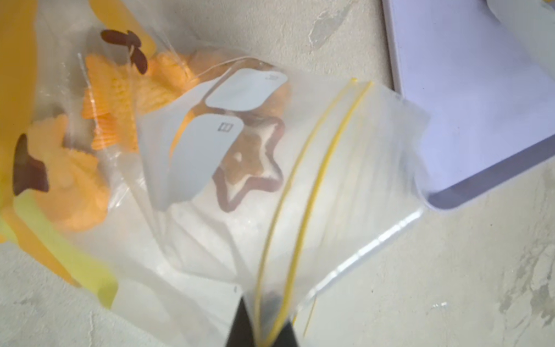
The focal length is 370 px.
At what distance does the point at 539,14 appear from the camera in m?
0.22

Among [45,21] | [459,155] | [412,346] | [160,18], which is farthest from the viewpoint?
[412,346]

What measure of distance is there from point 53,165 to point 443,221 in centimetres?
26.1

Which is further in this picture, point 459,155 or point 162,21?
point 459,155

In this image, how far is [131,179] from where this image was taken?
0.577ft

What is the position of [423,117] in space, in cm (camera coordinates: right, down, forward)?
(9.8, -3.7, 25.0)

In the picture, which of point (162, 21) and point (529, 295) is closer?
point (162, 21)

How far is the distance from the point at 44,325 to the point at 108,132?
0.362 feet

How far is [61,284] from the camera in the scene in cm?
20.3

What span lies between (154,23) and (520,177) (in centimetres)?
30.0

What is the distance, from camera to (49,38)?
0.16m

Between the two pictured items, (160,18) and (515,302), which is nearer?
(160,18)

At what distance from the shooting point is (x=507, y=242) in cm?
32.7

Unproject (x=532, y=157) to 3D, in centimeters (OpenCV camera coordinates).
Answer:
(20.4, -1.5, 30.3)

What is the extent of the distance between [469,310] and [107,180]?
0.30m

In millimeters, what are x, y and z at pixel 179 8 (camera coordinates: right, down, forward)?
(-51, -80, 179)

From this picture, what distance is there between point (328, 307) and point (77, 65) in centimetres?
21.4

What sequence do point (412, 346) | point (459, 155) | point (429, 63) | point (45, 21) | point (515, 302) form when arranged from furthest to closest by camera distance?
point (515, 302) > point (412, 346) > point (459, 155) > point (429, 63) > point (45, 21)

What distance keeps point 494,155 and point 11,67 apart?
0.31 metres

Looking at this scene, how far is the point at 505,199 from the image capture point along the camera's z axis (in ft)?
1.02

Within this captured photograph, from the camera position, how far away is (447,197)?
282mm

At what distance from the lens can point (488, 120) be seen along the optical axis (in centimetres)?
27.8

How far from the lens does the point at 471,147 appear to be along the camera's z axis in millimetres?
279
